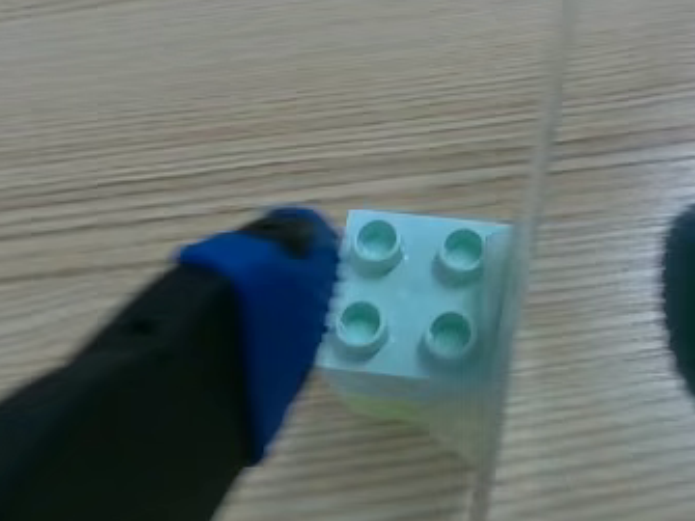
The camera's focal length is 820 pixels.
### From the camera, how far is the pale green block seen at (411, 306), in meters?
0.153 m from the camera.

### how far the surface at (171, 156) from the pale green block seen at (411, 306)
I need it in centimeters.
Best guess: 10.1 cm.

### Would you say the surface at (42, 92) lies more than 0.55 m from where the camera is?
No.

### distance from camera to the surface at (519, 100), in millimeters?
It's about 209 mm away.

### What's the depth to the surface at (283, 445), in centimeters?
Approximately 18.7 cm.

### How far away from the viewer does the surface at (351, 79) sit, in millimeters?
The depth is 223 mm.

